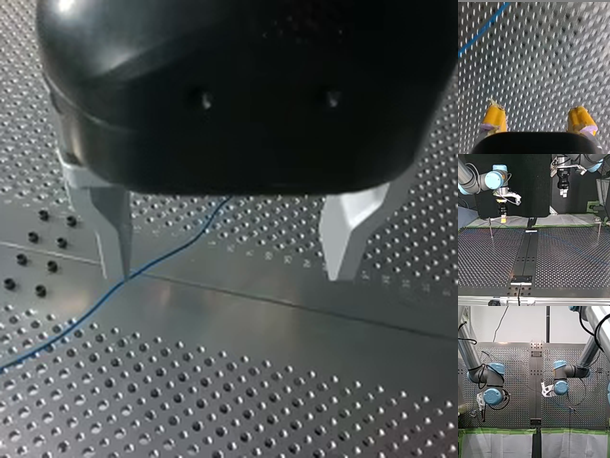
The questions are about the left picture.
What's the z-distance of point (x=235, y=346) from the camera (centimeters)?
52.3 centimeters
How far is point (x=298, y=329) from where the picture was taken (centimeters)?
54.5 centimeters
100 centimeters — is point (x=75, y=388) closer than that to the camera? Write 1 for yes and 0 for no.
1
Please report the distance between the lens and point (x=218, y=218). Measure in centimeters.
62.2 centimeters
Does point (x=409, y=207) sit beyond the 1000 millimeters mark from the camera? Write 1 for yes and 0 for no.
0
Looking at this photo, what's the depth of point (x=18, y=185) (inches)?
24.0 inches
